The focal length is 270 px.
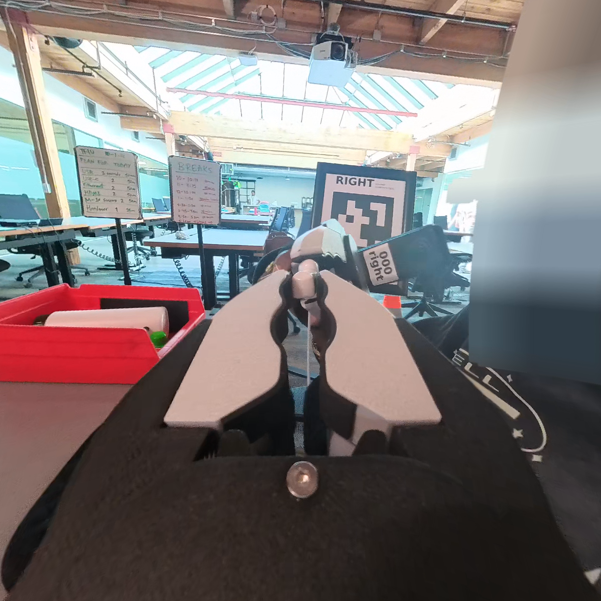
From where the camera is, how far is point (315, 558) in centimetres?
4.2

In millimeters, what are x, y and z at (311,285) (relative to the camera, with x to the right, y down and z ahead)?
(6, -8, 132)

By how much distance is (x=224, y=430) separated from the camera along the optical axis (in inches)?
2.51

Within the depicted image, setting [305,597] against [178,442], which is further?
[178,442]

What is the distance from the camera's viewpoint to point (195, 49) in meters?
3.378

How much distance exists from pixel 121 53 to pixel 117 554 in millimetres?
6376

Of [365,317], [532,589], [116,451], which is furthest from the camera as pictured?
[365,317]

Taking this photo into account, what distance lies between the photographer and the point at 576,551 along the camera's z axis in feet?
0.543

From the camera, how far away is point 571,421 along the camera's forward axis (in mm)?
203

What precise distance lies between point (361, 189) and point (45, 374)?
70.3cm

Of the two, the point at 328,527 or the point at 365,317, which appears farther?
the point at 365,317

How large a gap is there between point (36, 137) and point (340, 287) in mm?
5311

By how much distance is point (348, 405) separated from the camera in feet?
0.223

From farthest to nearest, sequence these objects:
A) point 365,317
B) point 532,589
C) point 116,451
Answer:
point 365,317 > point 116,451 > point 532,589

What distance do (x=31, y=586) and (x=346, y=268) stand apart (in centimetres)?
23.4

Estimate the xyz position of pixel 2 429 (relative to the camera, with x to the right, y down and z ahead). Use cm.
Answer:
(-36.5, 15.8, 34.5)

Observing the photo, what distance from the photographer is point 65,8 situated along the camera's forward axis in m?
3.039

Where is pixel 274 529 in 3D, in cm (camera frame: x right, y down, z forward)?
(-0.4, 3.7, 4.5)

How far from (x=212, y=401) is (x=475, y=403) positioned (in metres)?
0.065

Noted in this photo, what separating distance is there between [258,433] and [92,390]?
469mm

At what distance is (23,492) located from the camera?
27.3cm

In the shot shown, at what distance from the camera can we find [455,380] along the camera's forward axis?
7.2 centimetres
